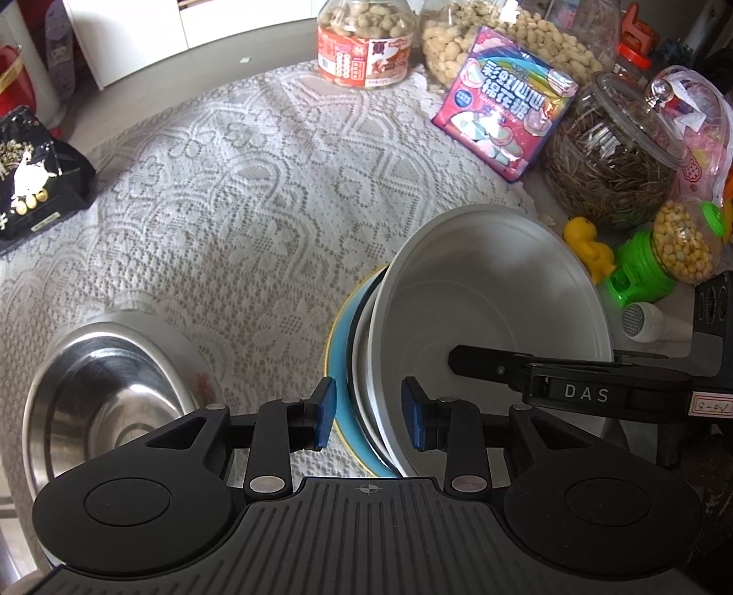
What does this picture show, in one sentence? A black gripper reaches over a table with a patterned lace cloth, where a grey bowl leans on its side near a shiny metal bowl, jars of snacks and a colourful box.
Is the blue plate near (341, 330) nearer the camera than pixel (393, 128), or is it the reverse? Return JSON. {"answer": "blue plate near (341, 330)"}
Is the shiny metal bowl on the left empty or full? Empty
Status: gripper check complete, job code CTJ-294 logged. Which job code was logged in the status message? CTJ-294
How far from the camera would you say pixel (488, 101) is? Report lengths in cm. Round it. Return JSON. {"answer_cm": 30}
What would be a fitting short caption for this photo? Gripper over bowls on a lace tablecloth
